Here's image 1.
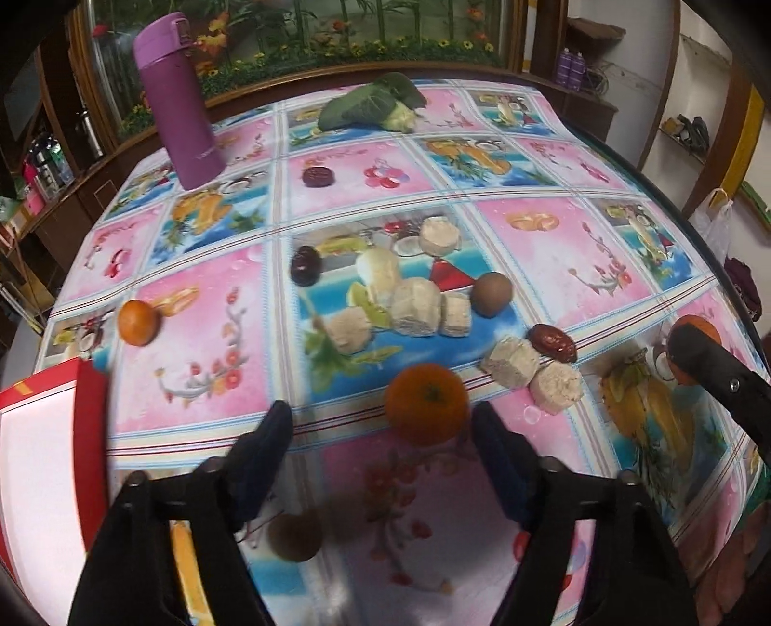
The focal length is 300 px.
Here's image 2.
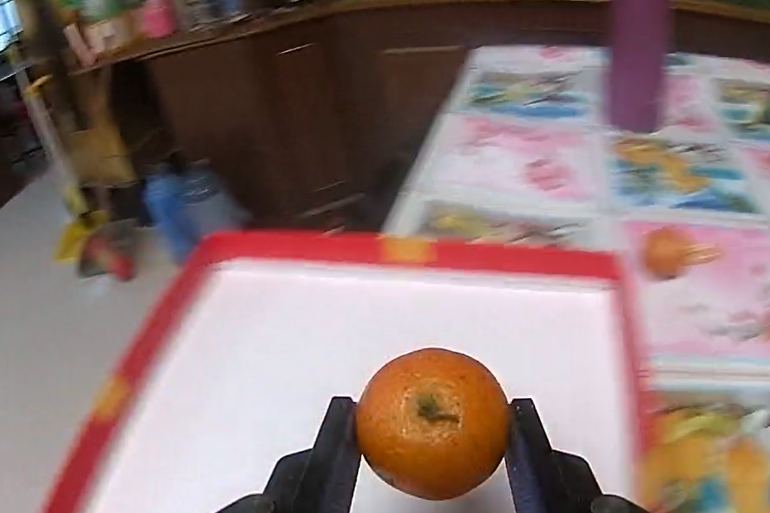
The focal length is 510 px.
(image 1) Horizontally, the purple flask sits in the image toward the left.
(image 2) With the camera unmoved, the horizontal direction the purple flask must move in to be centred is left.
